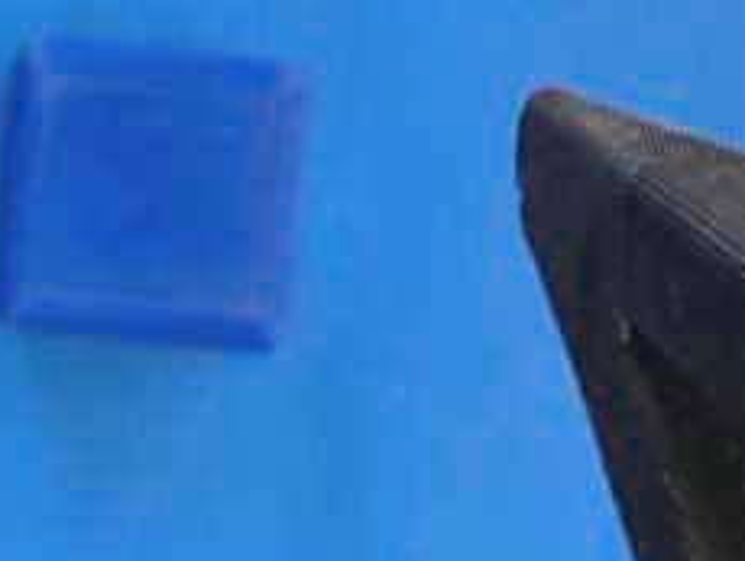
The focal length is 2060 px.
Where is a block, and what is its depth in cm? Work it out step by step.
Location: (150, 192)
Edge pixels: (135, 338), (162, 47)
Apparent size = sqrt((162 - 135)^2 + (338 - 47)^2) = 292 px
Physical size: about 3.8 cm
Distance from the camera = focal length * physical size / apparent size = 2060 * 3.8 / 292 = 26.8 cm
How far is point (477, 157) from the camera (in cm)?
30.6
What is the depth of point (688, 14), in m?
0.309
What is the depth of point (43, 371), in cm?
30.1
